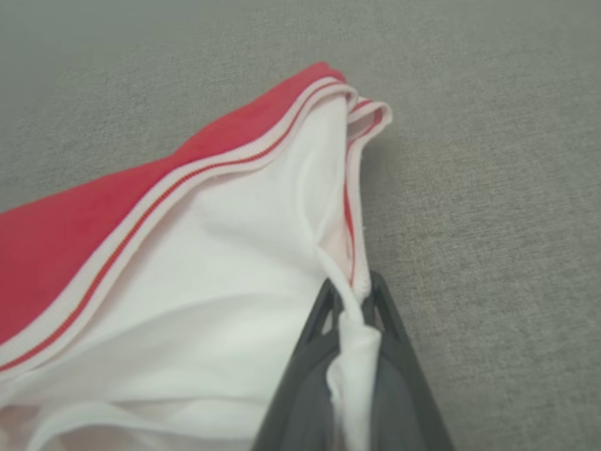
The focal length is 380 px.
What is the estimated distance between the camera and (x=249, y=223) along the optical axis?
12.5cm

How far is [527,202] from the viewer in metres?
0.12

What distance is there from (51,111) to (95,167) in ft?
0.29

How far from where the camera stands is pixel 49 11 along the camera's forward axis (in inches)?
24.10

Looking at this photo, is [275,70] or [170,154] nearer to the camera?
[170,154]

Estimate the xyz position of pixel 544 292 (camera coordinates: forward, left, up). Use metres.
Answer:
(0.100, -0.070, -0.019)

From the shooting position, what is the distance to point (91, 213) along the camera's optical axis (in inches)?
6.24

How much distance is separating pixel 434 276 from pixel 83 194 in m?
0.15

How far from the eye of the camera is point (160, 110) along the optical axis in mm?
204

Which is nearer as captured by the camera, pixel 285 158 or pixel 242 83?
pixel 285 158

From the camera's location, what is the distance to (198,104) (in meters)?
0.20

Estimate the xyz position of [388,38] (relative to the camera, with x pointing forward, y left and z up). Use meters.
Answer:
(0.198, -0.045, 0.097)

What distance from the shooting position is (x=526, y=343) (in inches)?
3.69

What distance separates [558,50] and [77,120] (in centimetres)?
24.4

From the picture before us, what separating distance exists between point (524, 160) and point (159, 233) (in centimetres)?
13.0

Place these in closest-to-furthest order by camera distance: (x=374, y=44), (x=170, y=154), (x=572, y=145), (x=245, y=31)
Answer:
(x=572, y=145), (x=170, y=154), (x=374, y=44), (x=245, y=31)

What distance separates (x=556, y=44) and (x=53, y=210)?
230mm

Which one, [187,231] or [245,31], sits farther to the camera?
[245,31]

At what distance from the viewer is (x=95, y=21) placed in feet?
2.04

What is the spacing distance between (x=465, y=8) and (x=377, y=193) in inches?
5.49

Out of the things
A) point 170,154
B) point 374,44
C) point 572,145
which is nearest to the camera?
point 572,145

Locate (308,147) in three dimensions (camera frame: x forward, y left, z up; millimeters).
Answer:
(127, -3, 25)

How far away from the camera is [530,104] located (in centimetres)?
14.3
